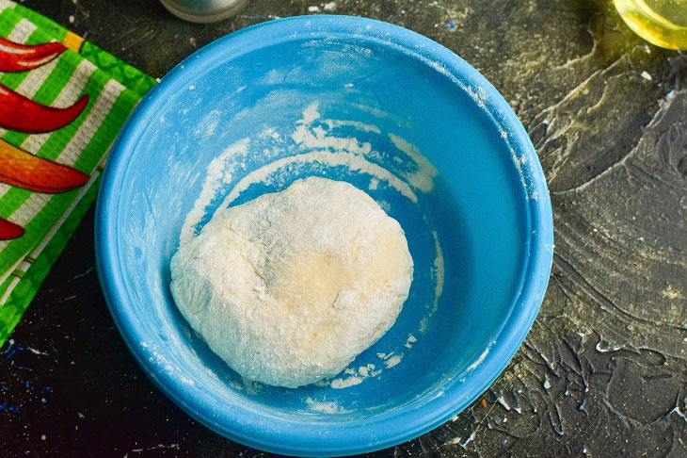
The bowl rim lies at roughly 44.8 centimeters from the camera.
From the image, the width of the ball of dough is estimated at 13.7 centimeters.
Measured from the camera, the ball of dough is 49.6 centimeters away.
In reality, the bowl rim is 24.3 centimeters wide.
